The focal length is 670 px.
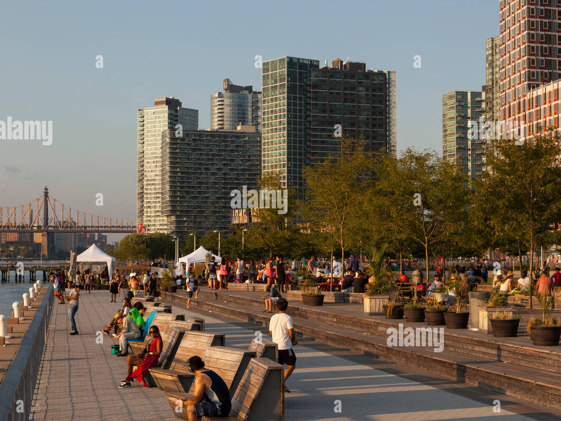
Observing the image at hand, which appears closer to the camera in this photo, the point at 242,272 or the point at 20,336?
the point at 20,336

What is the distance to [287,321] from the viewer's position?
10911 millimetres

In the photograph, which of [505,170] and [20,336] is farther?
[505,170]

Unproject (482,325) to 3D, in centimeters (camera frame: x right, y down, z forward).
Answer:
(453, 257, 1509)

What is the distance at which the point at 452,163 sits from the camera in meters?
35.3

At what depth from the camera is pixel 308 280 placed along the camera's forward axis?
27.6m

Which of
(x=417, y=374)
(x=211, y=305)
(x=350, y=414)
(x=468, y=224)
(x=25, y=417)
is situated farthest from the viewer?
(x=468, y=224)

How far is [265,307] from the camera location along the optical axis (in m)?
24.2

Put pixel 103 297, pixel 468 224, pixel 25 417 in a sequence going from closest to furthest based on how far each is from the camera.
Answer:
pixel 25 417 < pixel 468 224 < pixel 103 297

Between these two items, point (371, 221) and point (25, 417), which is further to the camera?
point (371, 221)

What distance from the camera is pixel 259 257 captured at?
54.6m

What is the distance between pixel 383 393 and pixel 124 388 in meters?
4.27

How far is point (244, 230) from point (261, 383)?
44.9 meters

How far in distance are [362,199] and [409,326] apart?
20.3 metres

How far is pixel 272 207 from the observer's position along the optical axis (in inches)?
1764

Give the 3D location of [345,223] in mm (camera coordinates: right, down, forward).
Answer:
(3465, 694, 35748)

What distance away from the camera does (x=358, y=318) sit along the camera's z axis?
18.5 m

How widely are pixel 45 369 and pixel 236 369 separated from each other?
6.30m

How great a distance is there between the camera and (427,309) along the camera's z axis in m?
16.7

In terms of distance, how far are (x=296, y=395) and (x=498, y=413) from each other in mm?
3026

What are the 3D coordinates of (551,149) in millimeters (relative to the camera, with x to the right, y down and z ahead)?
(9728, -2191, 24393)

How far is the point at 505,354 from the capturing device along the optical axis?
12.5 m

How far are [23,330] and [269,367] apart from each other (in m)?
10.6
